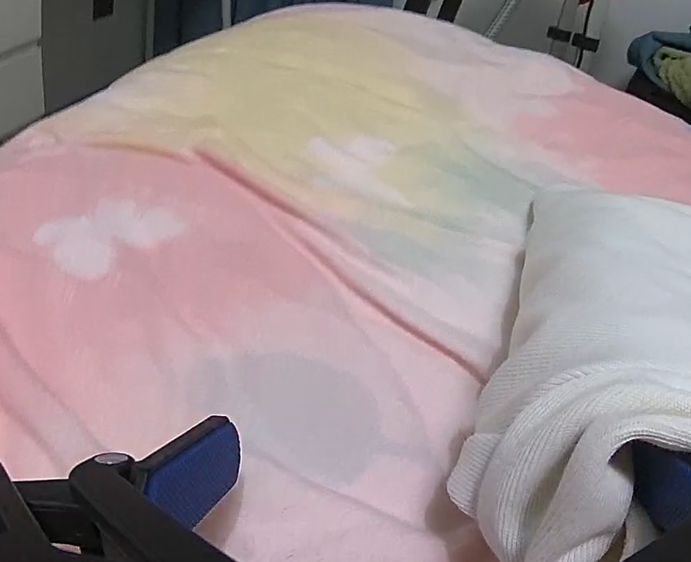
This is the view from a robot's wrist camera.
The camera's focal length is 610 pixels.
Question: What is the range offset of the spot at pixel [105, 5] behind the spot at pixel [338, 412] in centimetres?
Answer: Around 154.2 cm, I think.

Question: Calculate the distance from the spot at pixel [105, 5] to the spot at pixel [389, 50]. I need it in centimetres.
Answer: About 165.4 cm apart.

Question: Give me the depth of the spot at pixel [365, 219]. I need it in centimetres.
Answer: Close to 32.4 cm.

Question: Which one is more distant from the lens: the spot at pixel [183, 396] or the spot at pixel [111, 300]?
Answer: The spot at pixel [111, 300] is further.

Question: i need the depth for the spot at pixel [358, 350]
I need it in centimetres.
Answer: It's 24.4 cm away.

Question: What is the depth value of the spot at pixel [389, 50] in centimetres?
Answer: It's about 51.7 cm away.

Question: How far do you reckon the spot at pixel [358, 350] is from the spot at pixel [365, 219] in centimetres?
Answer: They're about 10.0 cm apart.

